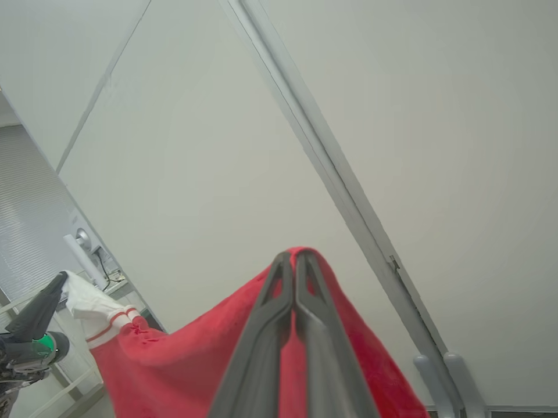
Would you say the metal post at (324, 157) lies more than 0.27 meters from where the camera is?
yes
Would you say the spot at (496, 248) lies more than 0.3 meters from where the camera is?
yes
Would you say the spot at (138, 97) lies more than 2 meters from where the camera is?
no
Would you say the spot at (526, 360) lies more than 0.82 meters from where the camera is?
no
